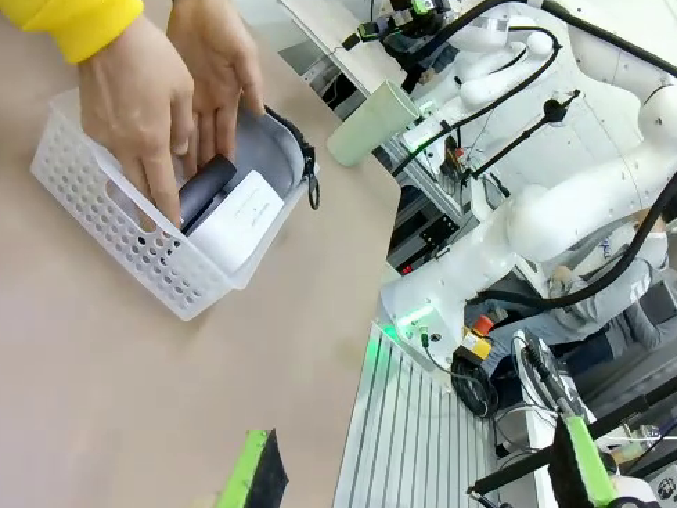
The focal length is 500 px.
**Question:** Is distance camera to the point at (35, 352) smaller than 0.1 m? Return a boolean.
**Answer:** false

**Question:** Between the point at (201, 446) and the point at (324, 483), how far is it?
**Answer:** Going straight from the point at (324, 483) to the point at (201, 446) covers 0.127 m.

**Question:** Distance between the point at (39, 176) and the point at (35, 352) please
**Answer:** The distance of the point at (39, 176) from the point at (35, 352) is about 0.161 m.

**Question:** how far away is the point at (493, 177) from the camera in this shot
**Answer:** The point at (493, 177) has a depth from the camera of 2.550 m.

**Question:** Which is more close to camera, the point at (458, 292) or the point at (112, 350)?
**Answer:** Weighing the point at (458, 292) against the point at (112, 350) for camera distance, the nearer is the point at (112, 350).

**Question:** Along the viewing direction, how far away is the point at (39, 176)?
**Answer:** The point at (39, 176) appears at a camera distance of 0.373 m.

